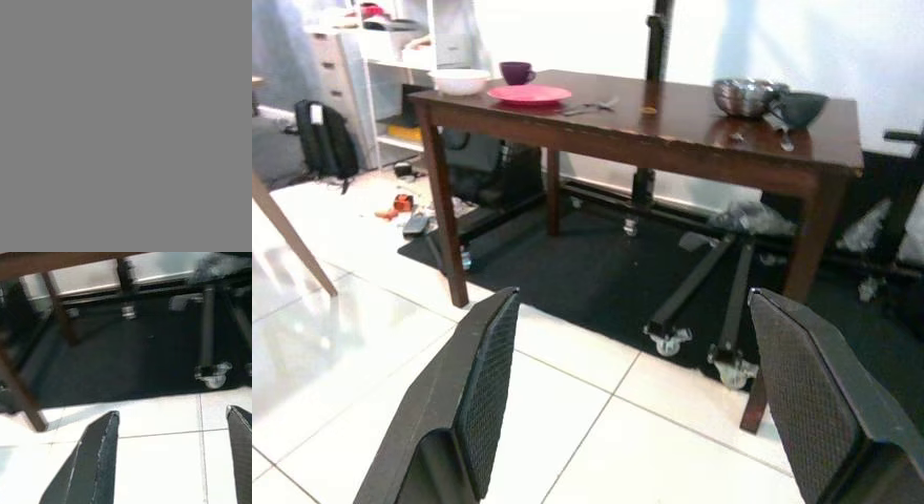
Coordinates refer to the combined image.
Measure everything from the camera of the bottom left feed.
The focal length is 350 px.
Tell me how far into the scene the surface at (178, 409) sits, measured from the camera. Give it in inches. about 46.3 inches
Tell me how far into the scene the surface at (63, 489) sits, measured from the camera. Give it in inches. about 3.0 inches
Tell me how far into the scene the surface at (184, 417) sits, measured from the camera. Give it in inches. about 44.9 inches
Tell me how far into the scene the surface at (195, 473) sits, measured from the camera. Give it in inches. about 37.8 inches
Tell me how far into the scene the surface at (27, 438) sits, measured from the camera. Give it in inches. about 49.0 inches
